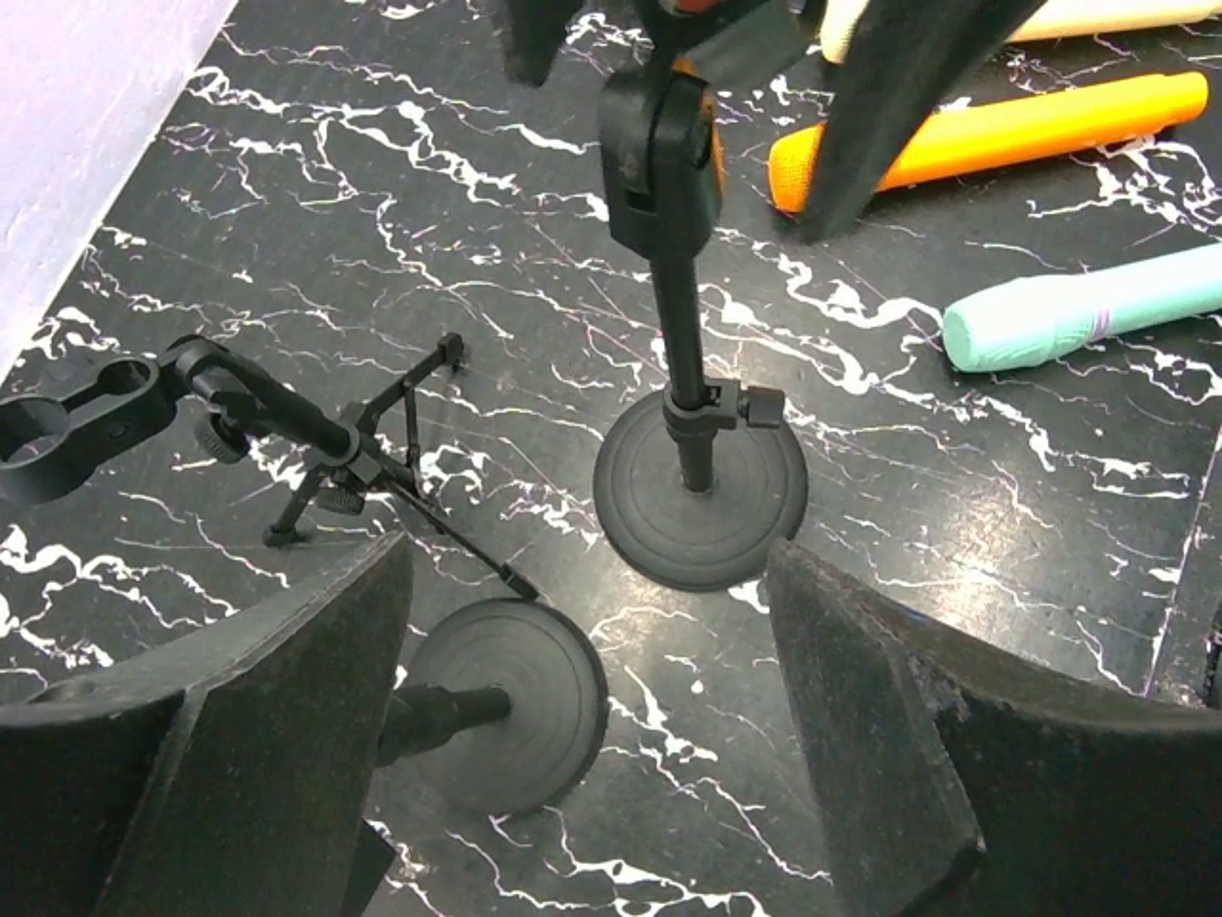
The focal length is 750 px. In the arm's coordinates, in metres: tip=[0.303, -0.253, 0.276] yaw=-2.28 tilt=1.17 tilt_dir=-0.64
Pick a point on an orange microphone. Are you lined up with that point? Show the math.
Orange microphone: pixel (961, 142)
Going straight down, the gripper lands at: (667, 640)
Error right in the picture: about 0.169 m
Error up in the picture: about 0.264 m
Picture right, in the arm's axes = (cos(yaw), sin(yaw)) = (cos(-2.28), sin(-2.28)) = (-0.651, -0.759)
Picture up, in the arm's axes = (-sin(yaw), cos(yaw)) = (0.759, -0.651)
Move = error right * picture right + error up * picture up = 0.169 * (-0.651, -0.759) + 0.264 * (0.759, -0.651) = (0.090, -0.300) m
New position = tip + move = (0.303, -0.253) + (0.090, -0.300) = (0.393, -0.553) m
Distance to move = sqrt(0.090^2 + (-0.300)^2) = 0.313 m
Lined up (within 0.02 m)? 0.313 >= 0.02, so no
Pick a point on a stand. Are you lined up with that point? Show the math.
Stand: pixel (694, 524)
Going straight down, the gripper lands at: (667, 640)
Error right in the picture: about 0.016 m
Error up in the picture: about 0.061 m
Picture right, in the arm's axes = (cos(yaw), sin(yaw)) = (cos(-2.28), sin(-2.28)) = (-0.651, -0.759)
Picture up, in the arm's axes = (-sin(yaw), cos(yaw)) = (0.759, -0.651)
Move = error right * picture right + error up * picture up = 0.016 * (-0.651, -0.759) + 0.061 * (0.759, -0.651) = (0.036, -0.052) m
New position = tip + move = (0.303, -0.253) + (0.036, -0.052) = (0.339, -0.305) m
Distance to move = sqrt(0.036^2 + (-0.052)^2) = 0.063 m
Lined up (within 0.02 m)? 0.063 >= 0.02, so no
